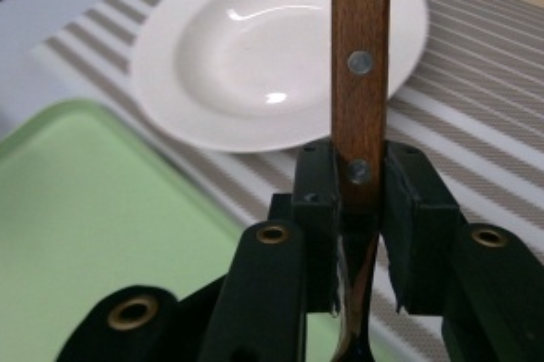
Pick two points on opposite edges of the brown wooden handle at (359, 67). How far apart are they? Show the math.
Actual span: about 1.2 cm
Opposite edges: (332, 67), (387, 67)
Span in pixels = 387 - 332 = 55 px
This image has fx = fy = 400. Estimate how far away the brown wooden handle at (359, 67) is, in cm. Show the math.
Depth = focal length * actual span / span in pixels = 400 * 1.2 / 55 = 8.7 cm
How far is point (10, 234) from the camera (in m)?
0.26
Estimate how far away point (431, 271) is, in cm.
7.3
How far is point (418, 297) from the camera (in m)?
0.07
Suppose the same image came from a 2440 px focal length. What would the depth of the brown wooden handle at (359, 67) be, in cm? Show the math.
Depth = focal length * actual span / span in pixels = 2440 * 1.2 / 55 = 53.2 cm
